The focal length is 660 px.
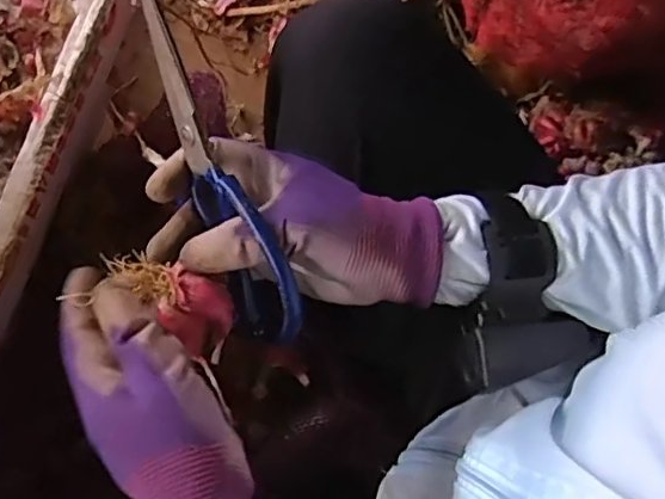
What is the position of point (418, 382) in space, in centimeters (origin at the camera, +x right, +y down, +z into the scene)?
(6.0, 9.7, 52.4)

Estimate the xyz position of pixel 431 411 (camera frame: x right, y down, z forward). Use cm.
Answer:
(7.0, 11.9, 52.8)

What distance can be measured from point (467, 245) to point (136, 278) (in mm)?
171

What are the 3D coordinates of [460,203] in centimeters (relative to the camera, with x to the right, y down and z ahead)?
(6.5, -2.6, 36.7)

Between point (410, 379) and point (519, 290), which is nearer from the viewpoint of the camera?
point (519, 290)

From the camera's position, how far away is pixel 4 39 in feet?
1.452

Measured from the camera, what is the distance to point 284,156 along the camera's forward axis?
0.362m

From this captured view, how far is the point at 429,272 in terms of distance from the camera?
0.354 meters

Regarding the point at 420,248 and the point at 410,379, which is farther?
the point at 410,379

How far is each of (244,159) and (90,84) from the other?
157mm

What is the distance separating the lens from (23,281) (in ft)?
1.330

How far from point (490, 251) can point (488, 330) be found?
0.042 meters

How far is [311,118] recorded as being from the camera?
0.401 metres

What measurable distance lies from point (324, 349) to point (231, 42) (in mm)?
510

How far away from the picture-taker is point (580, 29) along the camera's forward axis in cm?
61.8

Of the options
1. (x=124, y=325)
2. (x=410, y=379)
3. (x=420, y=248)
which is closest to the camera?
(x=124, y=325)

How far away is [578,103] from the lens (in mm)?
811

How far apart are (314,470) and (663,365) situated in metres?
0.326

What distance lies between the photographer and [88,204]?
456mm

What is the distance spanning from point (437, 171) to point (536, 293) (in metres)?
0.084

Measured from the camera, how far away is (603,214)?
37.0cm

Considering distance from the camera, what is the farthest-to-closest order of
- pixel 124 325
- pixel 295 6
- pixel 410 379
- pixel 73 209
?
pixel 295 6 → pixel 410 379 → pixel 73 209 → pixel 124 325

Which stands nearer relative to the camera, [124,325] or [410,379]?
[124,325]
